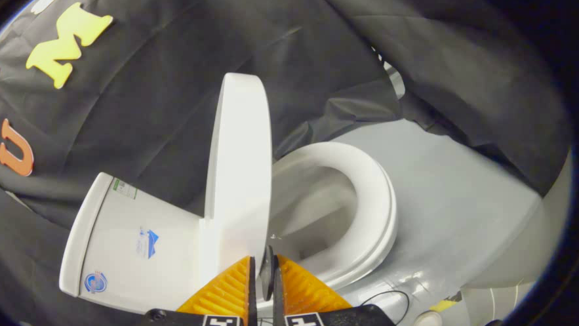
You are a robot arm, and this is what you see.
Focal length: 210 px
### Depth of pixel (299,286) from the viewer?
3.6 inches.

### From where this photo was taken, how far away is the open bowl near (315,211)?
21.4 inches.

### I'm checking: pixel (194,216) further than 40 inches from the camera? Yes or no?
No.

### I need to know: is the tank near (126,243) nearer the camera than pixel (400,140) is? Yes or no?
Yes.

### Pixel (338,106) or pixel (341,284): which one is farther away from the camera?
Pixel (338,106).

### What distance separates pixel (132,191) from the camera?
16.7 inches.

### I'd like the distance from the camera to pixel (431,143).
29.5 inches.

